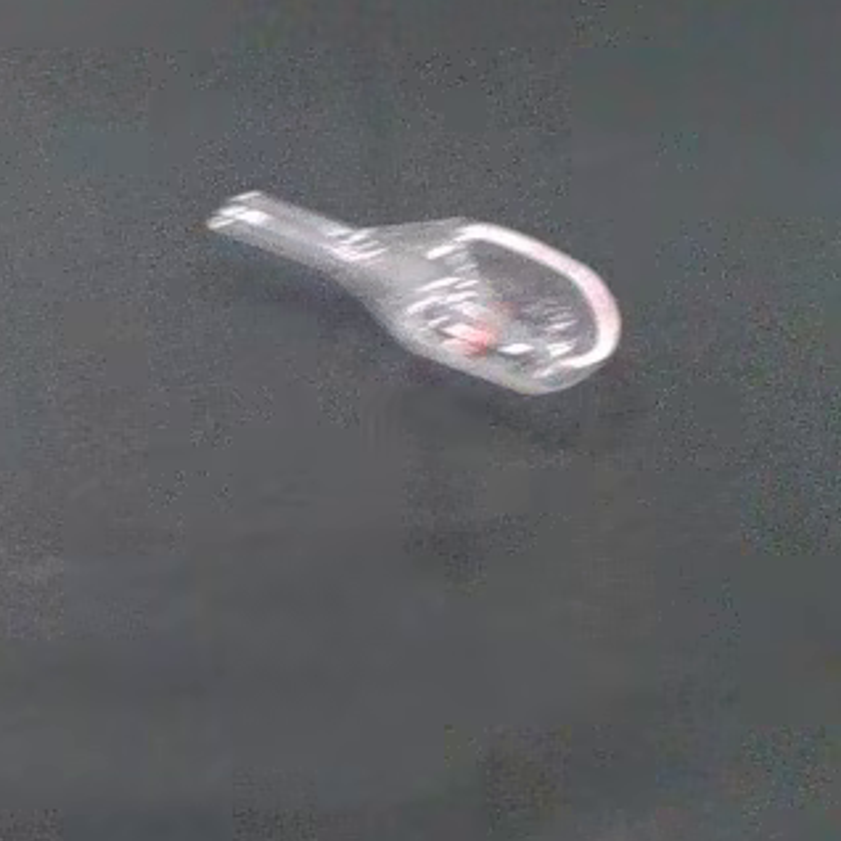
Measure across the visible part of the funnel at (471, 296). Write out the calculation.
Actual span ≈ 11.3 cm
Opposite edges: (226, 202), (616, 352)
Apparent span = √((616 − 226)² + (352 − 202)²) = 418 px
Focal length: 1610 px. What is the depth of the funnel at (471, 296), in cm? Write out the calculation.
Depth = focal length × actual span / apparent span = 1610 × 11.3 / 418 = 43.5 cm
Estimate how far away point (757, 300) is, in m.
0.46
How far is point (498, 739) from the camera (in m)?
0.37
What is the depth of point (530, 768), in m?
0.37
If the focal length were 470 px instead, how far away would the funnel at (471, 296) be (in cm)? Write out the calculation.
Depth = focal length × actual span / apparent span = 470 × 11.3 / 418 = 12.7 cm
